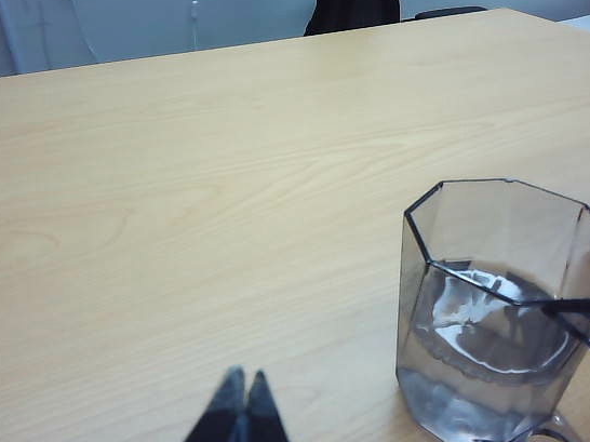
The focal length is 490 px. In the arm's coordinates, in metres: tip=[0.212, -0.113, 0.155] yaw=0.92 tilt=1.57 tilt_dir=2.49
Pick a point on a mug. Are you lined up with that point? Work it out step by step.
Mug: at (503, 332)
Where the gripper would land if lowered straight down: below the image
Gap right in the image ≈ 0.079 m
Gap up in the image ≈ 0.063 m
Image right, in the arm's axes = (cos(yaw), sin(yaw)) = (cos(0.92), sin(0.92)) = (0.606, 0.796)
Image up, in the arm's axes = (-sin(yaw), cos(yaw)) = (-0.796, 0.606)
Move = gap right × image right + gap up × image up = 0.079 × (0.606, 0.796) + 0.063 × (-0.796, 0.606) = (-0.002, 0.101) m
Target = tip + move = (0.212, -0.113) + (-0.002, 0.101) = (0.210, -0.012) m
Distance to move = √((-0.002)² + 0.101²) = 0.101 m
Lined up (within 0.02 m)? 0.101 ≥ 0.02, so no
